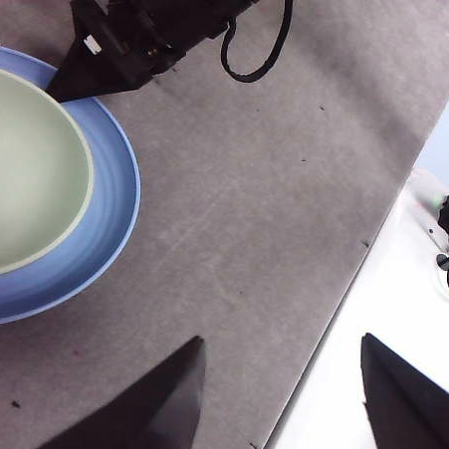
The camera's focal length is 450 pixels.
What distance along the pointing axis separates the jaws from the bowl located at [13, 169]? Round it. about 22 cm
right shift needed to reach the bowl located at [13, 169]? no
